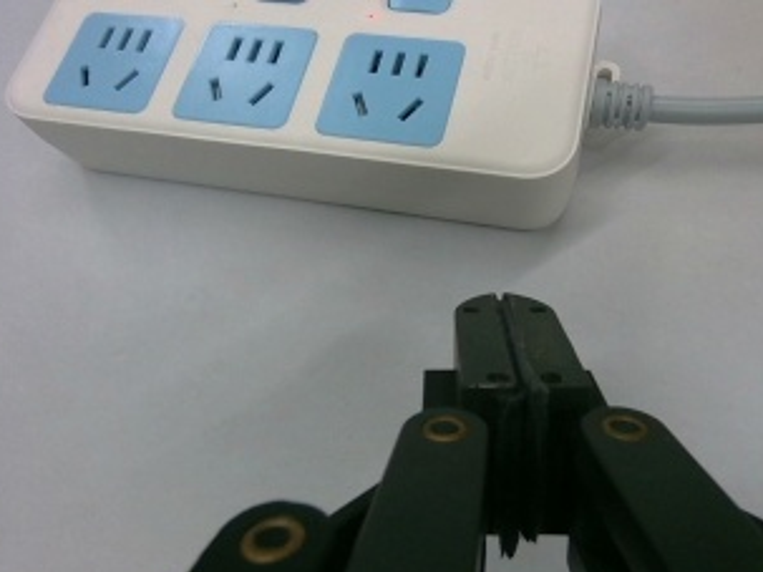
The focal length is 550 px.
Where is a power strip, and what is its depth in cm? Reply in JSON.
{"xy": [399, 107], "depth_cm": 14.1}
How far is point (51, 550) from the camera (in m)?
0.141
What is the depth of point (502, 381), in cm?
8.1
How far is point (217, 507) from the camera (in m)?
0.140
